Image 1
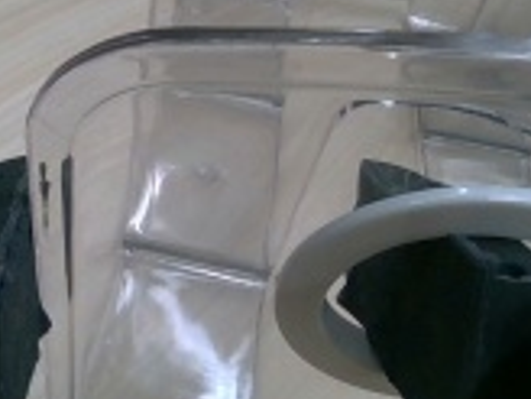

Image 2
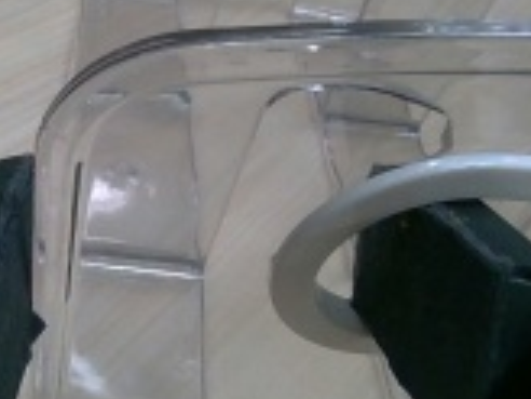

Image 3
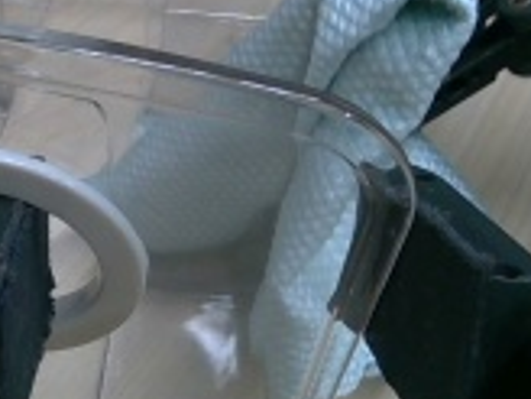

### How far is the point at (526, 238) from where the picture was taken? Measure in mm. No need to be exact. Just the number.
270

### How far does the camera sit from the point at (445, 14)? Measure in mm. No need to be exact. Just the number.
140

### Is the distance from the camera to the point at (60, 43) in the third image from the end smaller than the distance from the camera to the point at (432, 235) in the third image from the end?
no

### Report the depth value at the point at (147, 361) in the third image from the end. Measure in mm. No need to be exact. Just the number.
198

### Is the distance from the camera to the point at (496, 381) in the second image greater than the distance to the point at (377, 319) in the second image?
no

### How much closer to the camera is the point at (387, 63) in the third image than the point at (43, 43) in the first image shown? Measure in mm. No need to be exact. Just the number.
140

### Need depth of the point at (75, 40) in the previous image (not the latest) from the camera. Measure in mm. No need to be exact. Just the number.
296

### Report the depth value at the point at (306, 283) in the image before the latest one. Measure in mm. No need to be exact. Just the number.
95

